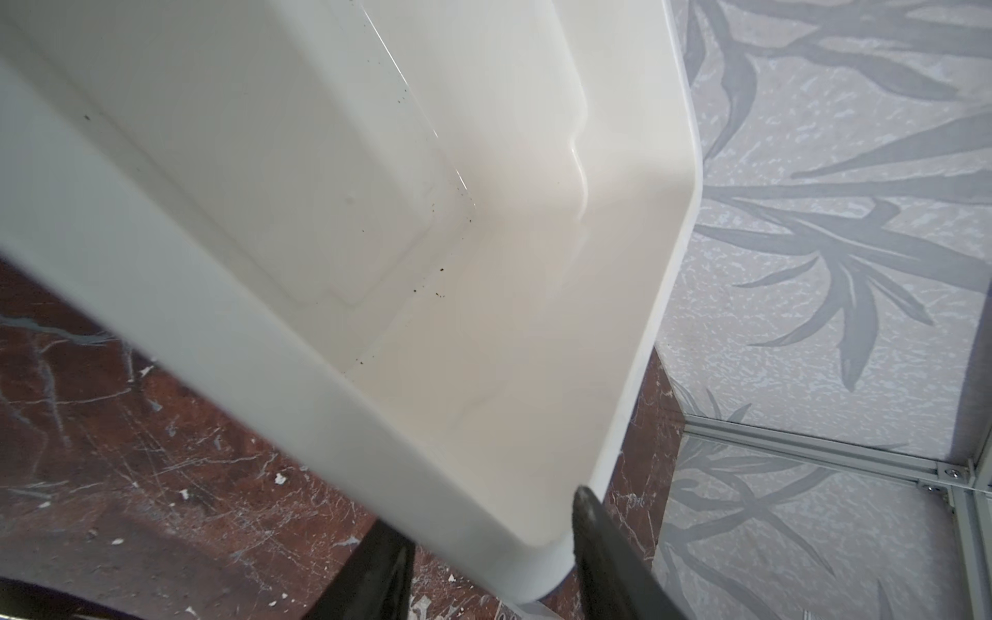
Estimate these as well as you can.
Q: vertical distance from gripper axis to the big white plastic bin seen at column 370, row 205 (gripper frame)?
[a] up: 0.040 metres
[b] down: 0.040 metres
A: a
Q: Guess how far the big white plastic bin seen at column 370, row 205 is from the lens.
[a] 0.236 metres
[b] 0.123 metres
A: a
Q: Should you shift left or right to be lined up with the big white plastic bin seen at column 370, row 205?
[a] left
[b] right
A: a
